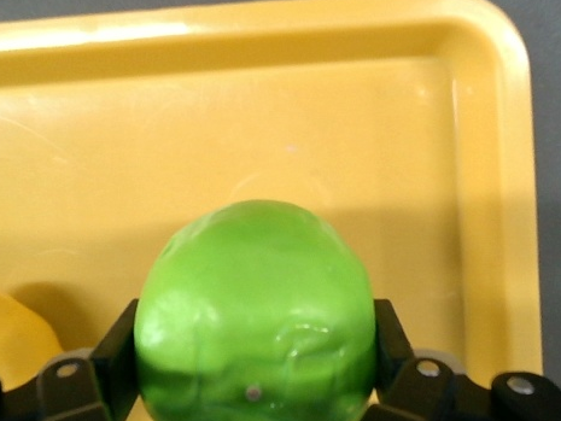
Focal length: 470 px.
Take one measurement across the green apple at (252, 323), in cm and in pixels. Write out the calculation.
Actual size ≈ 6.4 cm
Opposite edges: (135, 323), (374, 323)
Size in pixels = 374 − 135 = 239 px
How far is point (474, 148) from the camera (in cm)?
21.7
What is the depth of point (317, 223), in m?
0.140
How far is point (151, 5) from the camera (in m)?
0.229
